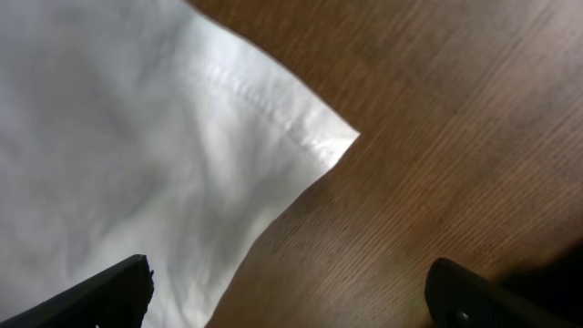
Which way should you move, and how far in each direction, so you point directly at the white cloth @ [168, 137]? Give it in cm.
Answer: 5.4 centimetres left, then 2.7 centimetres up
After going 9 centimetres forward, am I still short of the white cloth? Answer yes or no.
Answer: no
